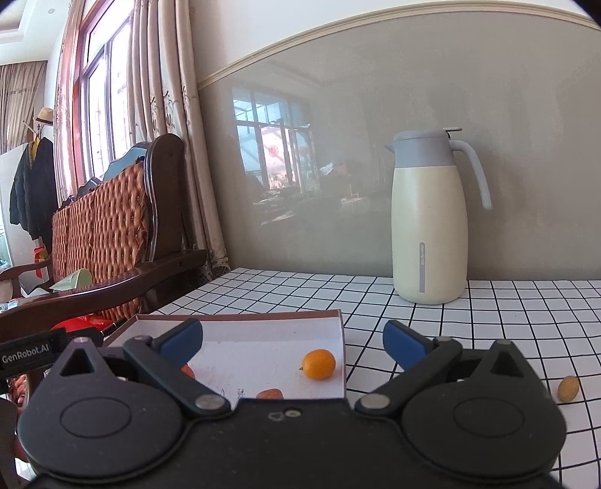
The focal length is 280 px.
depth from camera for the checked table near x=488, y=312
Answer:
34.4 centimetres
The surface at x=298, y=395: less than 63 centimetres from camera? Reply YES or NO.
Answer:
YES
Is the surface at x=134, y=267 nearer the camera than the surface at x=313, y=396 is? Reply YES or NO.
Answer:
NO
What is the distance between the checked table near x=488, y=312 and the surface at x=313, y=396, measured point to point?
Answer:
29.0 centimetres
Depth ordering question: the surface at x=64, y=251 in front of the surface at x=399, y=212 relative to the camera? Reply YES or NO.
Answer:
NO
